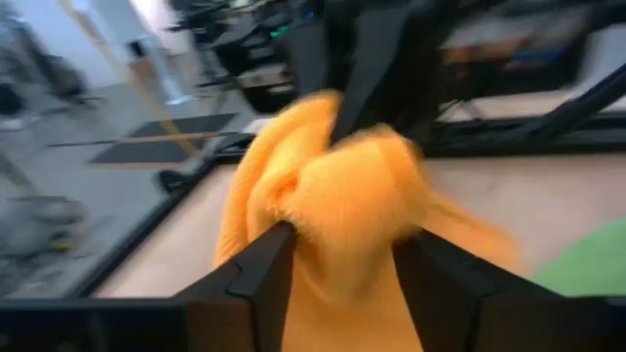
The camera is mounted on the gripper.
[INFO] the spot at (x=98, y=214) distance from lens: 237.1 cm
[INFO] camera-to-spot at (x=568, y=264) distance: 24.9 cm
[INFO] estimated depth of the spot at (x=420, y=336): 8.5 cm
